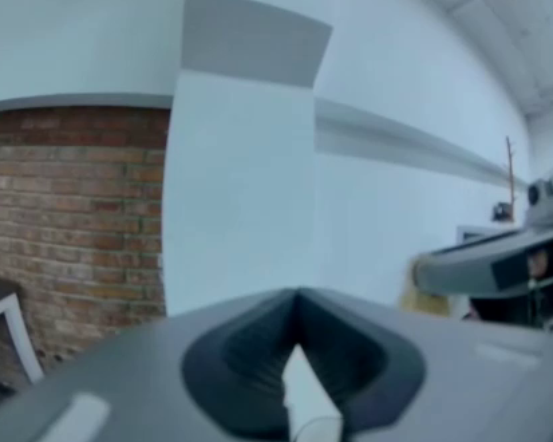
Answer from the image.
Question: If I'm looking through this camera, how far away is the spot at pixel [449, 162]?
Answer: About 105.6 centimeters

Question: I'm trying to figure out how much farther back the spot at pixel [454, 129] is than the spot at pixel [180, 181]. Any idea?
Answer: About 38.2 centimeters

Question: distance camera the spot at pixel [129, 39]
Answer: About 39.4 centimeters

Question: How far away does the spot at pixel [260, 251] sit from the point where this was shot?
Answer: About 53.6 centimeters

